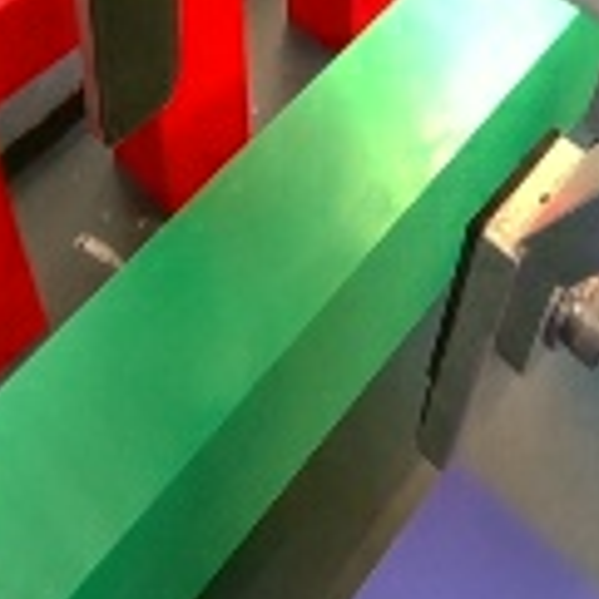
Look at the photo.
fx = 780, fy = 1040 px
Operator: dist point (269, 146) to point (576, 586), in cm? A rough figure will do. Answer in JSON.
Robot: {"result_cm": 11}
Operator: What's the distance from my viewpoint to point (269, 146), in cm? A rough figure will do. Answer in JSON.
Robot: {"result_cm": 18}
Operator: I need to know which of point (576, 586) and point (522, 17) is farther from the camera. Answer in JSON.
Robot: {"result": "point (522, 17)"}
